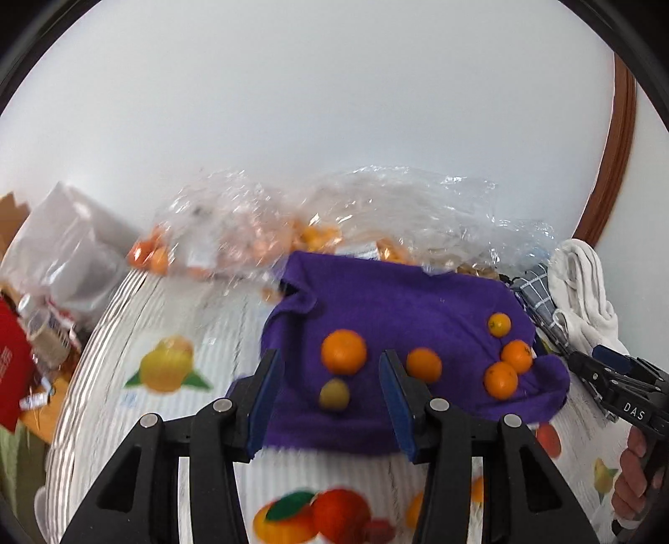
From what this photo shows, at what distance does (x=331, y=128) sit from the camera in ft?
1.01

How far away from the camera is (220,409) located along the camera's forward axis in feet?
0.23

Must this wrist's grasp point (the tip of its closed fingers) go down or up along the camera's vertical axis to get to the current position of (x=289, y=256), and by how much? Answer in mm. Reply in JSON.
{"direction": "up", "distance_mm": 73}

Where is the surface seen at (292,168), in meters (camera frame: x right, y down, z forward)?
(-0.057, -0.175, 0.340)

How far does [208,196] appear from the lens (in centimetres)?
26.7

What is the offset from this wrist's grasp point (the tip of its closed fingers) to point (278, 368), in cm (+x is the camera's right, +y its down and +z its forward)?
(-2.2, -0.2, -2.8)

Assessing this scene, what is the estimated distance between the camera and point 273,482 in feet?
0.47

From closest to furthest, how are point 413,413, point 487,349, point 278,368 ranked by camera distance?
1. point 413,413
2. point 278,368
3. point 487,349

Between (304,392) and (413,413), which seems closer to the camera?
(413,413)

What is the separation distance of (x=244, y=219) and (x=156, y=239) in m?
0.13

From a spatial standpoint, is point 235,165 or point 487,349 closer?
point 487,349

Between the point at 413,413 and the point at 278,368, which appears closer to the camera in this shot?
the point at 413,413

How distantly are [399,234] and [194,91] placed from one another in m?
0.36

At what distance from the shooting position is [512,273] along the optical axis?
413 millimetres

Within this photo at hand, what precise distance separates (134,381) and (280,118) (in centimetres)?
35.7

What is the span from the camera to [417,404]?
74 mm

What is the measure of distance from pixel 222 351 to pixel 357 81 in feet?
1.21

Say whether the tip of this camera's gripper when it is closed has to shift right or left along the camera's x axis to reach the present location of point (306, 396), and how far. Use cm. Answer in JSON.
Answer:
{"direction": "left", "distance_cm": 2.0}

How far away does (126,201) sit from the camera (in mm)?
330

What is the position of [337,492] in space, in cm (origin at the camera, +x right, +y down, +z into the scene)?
(0.4, 14.5, 14.4)

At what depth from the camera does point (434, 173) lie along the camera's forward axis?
32.0 cm

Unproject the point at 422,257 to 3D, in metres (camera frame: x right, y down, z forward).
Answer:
(0.123, -0.045, 0.334)

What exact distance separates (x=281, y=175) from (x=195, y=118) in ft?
0.54

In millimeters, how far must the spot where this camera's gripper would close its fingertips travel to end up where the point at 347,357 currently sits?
84

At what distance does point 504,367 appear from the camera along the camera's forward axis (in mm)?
216

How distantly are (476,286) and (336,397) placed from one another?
10.50 inches

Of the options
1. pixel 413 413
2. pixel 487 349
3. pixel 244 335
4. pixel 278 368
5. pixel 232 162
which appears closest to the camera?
pixel 413 413
